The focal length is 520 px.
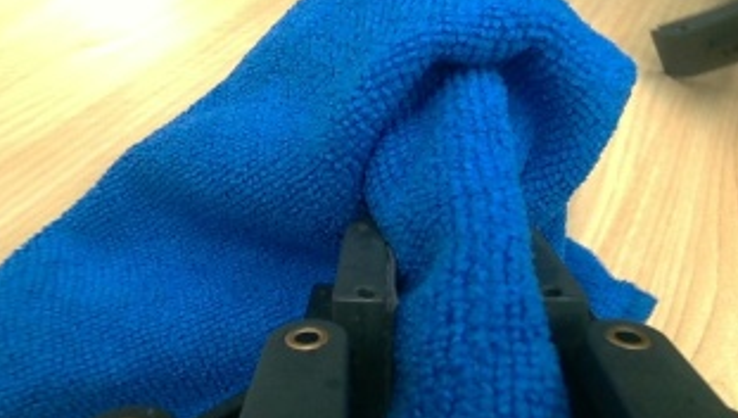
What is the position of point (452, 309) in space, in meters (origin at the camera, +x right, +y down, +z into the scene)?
(0.012, 0.014, 0.072)

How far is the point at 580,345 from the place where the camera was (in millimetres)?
71

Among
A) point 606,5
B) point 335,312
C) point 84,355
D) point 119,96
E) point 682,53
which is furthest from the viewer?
point 606,5

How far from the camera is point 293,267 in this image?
10.9 cm

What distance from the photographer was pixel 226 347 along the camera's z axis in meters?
0.099

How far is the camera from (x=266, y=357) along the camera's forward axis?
6.7 centimetres

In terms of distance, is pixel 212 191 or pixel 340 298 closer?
pixel 340 298

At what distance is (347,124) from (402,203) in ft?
0.057

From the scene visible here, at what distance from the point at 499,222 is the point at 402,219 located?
0.058 feet

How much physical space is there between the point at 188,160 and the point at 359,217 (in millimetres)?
37

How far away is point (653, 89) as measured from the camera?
0.672 feet

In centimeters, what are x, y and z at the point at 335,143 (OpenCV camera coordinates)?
(-0.6, -1.2, 9.5)

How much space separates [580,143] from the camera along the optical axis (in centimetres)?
10.1

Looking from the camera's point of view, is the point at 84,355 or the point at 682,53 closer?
the point at 84,355

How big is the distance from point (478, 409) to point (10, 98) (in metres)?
0.174

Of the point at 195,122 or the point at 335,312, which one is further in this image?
the point at 195,122

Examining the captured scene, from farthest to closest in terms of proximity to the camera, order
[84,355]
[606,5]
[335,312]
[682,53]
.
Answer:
[606,5] > [682,53] > [84,355] > [335,312]

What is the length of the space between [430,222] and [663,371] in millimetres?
38

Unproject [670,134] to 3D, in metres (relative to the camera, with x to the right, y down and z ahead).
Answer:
(0.115, -0.028, 0.193)

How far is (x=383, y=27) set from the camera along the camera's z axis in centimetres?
9.6

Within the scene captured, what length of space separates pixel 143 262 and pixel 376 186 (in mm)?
53

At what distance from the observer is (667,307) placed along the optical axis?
15.4cm

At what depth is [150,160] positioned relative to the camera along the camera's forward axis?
111mm
